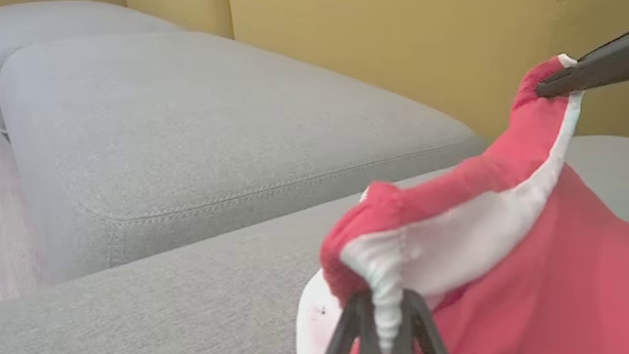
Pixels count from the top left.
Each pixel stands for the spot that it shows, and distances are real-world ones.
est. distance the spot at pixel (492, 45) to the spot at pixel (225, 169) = 0.444 metres
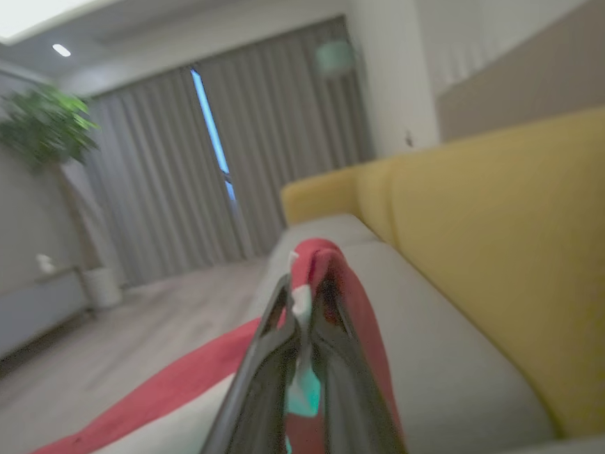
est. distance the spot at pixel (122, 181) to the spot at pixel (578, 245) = 3.911 metres
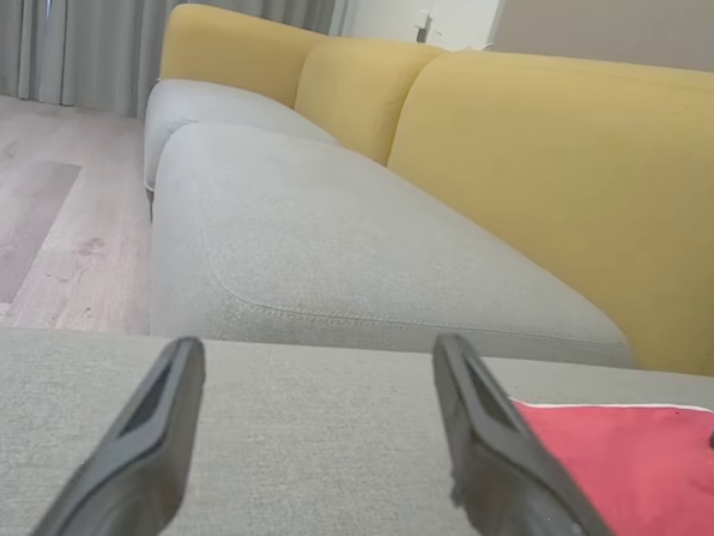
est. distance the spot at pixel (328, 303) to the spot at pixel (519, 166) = 0.656 metres
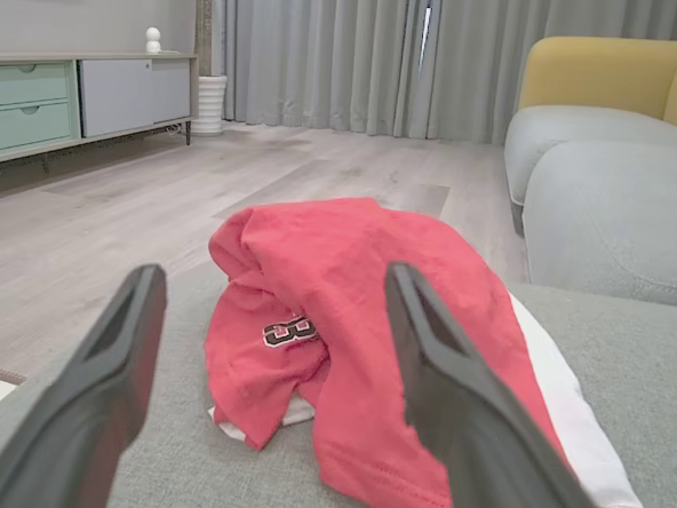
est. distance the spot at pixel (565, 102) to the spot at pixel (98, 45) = 2.283 metres
